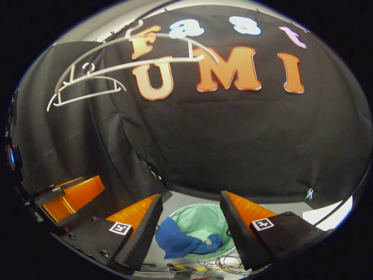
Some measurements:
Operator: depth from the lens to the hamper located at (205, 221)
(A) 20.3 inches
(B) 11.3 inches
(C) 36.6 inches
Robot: A
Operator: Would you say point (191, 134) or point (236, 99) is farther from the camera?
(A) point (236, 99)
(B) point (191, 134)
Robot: B
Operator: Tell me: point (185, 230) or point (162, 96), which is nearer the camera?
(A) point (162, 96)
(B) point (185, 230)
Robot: B
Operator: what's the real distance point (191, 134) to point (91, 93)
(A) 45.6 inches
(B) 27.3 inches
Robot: B
